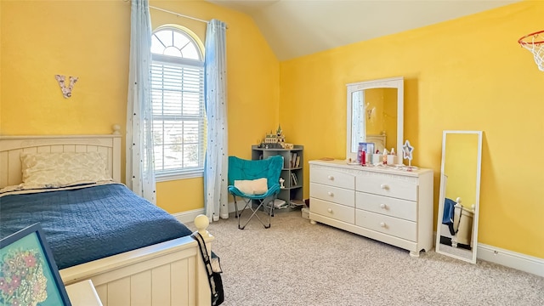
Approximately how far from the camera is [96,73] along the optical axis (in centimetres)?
308

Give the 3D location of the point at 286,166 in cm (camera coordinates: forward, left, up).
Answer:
(432, -22, -19)

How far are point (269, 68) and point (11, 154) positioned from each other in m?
3.33

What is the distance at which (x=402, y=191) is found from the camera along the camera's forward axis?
287cm

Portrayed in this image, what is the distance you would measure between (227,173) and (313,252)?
5.45 feet

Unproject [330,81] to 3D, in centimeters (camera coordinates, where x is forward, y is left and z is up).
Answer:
(404, -80, 98)

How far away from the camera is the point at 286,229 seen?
350 centimetres

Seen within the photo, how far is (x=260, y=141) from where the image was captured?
4.54 meters

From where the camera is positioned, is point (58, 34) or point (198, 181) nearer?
point (58, 34)

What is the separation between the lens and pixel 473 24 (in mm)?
2748

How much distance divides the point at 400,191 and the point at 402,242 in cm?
49

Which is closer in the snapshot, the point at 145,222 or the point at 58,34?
the point at 145,222

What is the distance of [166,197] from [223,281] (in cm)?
169

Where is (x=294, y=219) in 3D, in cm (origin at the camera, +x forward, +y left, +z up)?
(390, -30, -88)

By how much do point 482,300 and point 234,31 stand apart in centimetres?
398

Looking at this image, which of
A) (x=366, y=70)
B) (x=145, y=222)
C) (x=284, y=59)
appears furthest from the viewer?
(x=284, y=59)

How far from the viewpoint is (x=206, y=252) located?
62.4 inches

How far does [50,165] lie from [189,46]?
2.13 meters

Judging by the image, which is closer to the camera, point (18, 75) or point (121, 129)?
point (18, 75)

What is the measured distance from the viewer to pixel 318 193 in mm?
3668

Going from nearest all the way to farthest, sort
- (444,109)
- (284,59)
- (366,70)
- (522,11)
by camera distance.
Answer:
(522,11), (444,109), (366,70), (284,59)

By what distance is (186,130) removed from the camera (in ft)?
12.6

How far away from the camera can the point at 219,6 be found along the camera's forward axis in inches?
156
